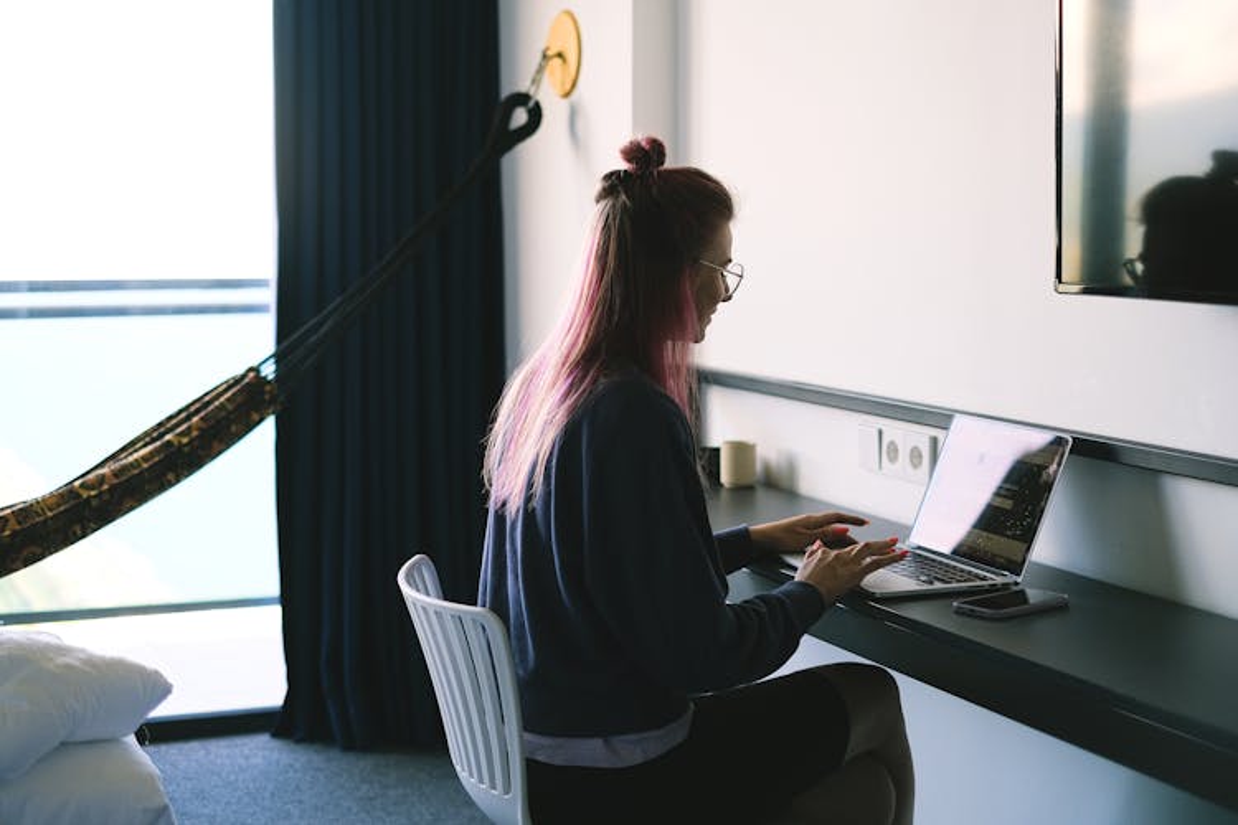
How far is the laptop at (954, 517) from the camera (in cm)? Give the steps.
Edges: (860, 590), (1071, 441)
Physical span parallel to the image plane ≈ 35.1 cm
Span in pixels = √((1071 - 860)² + (590 - 441)²) = 258 px
Focal length ≈ 1450 px
Distance = focal length × physical span / span in pixels = 1450 × 35.1 / 258 = 197.3 cm
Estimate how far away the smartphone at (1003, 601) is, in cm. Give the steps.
Edges: (955, 612), (1066, 595)
Physical span parallel to the image plane ≈ 13.7 cm
Span in pixels = √((1066 - 955)² + (612 - 595)²) = 112 px
Distance = focal length × physical span / span in pixels = 1450 × 13.7 / 112 = 177.4 cm
